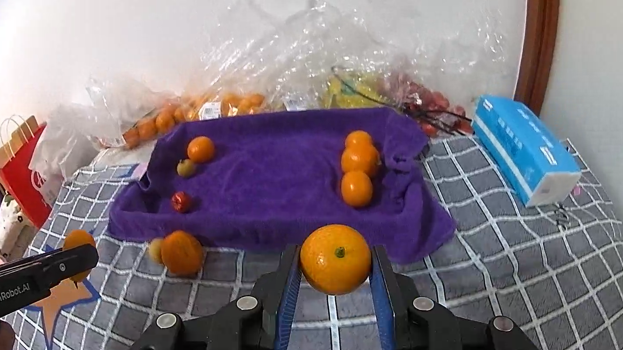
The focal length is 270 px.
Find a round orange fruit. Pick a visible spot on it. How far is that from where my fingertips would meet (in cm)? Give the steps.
Where the fingertips would meet: at (337, 258), depth ≈ 12.9 cm
Round orange fruit: at (335, 256), depth ≈ 10.1 cm
Forward = object depth - fingertip depth = 10.1 - 12.9 = -2.8 cm
Right of the fingertips ≈ -0.1 cm
Down from the fingertips ≈ -0.9 cm
Straight-line distance = √(forward² + right² + down²) = √((-2.8)² + (-0.1)² + (-0.9)²) = 2.9 cm
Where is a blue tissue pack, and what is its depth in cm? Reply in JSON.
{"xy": [532, 160], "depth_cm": 23.2}
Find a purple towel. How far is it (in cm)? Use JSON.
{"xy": [270, 183], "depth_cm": 30.8}
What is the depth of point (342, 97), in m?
0.39
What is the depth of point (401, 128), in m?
0.33
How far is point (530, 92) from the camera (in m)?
0.46
